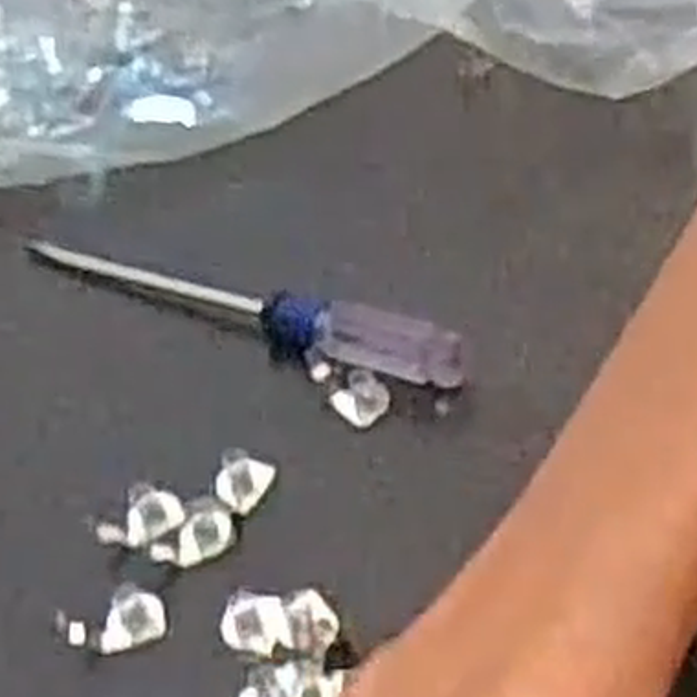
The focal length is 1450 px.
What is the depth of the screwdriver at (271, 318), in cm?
35.5
